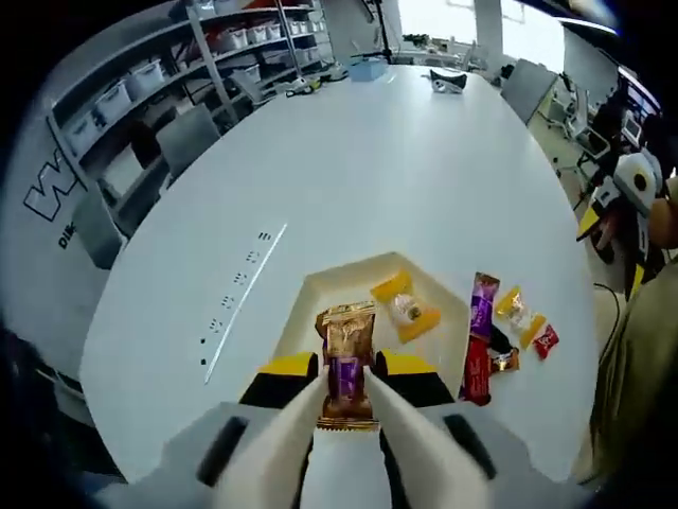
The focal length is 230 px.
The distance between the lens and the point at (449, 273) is 26.6 centimeters.
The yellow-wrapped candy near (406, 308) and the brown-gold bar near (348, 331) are 11.5 centimeters apart.
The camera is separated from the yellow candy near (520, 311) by 20.1 centimeters.
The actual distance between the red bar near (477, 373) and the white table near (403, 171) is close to 35.5 centimeters.
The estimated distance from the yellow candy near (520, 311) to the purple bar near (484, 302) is 5.4 centimeters.
